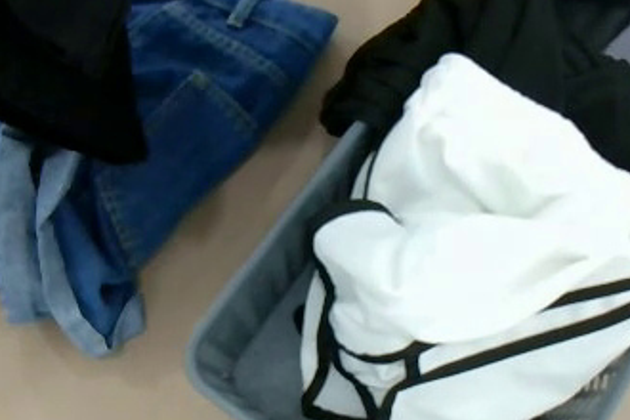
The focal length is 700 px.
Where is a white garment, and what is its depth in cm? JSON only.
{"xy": [493, 264], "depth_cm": 37.9}
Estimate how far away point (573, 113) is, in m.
0.427
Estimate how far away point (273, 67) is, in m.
0.493
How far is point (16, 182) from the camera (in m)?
0.400
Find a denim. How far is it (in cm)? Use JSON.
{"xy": [52, 226], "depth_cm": 41.8}
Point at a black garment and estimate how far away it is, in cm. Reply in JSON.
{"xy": [503, 21], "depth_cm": 40.7}
